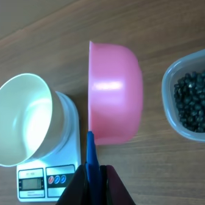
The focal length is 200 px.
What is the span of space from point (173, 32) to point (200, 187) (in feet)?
0.877

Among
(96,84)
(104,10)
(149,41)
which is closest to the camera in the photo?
(96,84)

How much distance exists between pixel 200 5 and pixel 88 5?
26.0 cm

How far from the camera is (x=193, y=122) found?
0.271 metres

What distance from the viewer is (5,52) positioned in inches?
23.55

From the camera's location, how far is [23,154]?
0.380 metres

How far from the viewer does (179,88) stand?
0.968ft

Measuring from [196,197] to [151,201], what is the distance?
0.064 m

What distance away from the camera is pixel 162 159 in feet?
1.043

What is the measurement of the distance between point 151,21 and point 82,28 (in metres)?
0.168

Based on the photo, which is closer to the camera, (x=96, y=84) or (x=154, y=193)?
(x=96, y=84)

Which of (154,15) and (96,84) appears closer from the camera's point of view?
(96,84)

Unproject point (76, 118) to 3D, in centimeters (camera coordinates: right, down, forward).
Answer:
(-5.2, 3.0, 38.7)

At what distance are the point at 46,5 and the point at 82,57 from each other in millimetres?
203

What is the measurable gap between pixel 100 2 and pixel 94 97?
440 mm

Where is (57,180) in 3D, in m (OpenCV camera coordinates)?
(-0.084, 0.145, 0.366)

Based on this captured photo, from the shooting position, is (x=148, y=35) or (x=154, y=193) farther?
(x=148, y=35)

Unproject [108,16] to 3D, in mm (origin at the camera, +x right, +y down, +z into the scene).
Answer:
(13, -197, 455)

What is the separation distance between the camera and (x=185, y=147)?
30.9 centimetres

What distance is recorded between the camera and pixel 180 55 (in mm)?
355

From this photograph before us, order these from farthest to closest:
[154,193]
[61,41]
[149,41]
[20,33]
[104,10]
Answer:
[20,33] → [61,41] → [104,10] → [149,41] → [154,193]

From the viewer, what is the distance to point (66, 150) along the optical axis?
0.371 meters

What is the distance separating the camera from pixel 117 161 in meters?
0.349
